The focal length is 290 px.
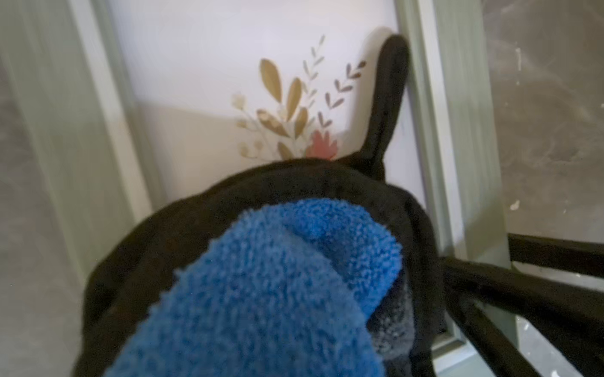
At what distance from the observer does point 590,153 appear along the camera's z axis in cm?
15.5

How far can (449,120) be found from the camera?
0.119m

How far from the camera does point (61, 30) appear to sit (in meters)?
0.079

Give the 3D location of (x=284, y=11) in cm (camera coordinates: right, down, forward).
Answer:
(-0.7, -5.7, 10.3)

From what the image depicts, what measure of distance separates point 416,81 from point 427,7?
25 mm

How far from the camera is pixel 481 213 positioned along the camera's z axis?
125mm

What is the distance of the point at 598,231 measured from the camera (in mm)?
161

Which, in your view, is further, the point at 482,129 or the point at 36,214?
the point at 482,129

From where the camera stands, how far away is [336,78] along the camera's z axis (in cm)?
10.9

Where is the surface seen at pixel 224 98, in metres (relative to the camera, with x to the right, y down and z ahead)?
(-0.027, -0.028, 0.098)

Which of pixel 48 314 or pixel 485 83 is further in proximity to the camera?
pixel 485 83

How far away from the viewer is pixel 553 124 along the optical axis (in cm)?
14.7

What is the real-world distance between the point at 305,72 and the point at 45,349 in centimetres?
12.7

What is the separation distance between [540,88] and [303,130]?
11.7cm

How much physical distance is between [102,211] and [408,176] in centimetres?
11.2

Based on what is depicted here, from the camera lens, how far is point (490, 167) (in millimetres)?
126

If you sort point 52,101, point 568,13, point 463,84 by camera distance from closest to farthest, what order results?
point 52,101 → point 463,84 → point 568,13

